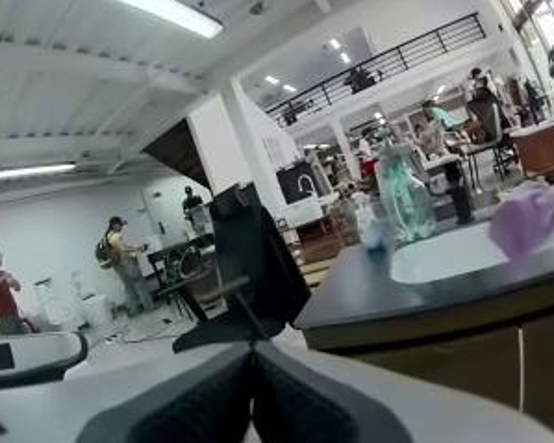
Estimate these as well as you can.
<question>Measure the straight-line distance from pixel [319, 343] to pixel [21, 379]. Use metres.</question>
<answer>0.49 metres</answer>
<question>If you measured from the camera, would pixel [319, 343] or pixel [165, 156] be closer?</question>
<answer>pixel [319, 343]</answer>
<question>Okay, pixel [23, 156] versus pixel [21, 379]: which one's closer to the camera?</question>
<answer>pixel [21, 379]</answer>
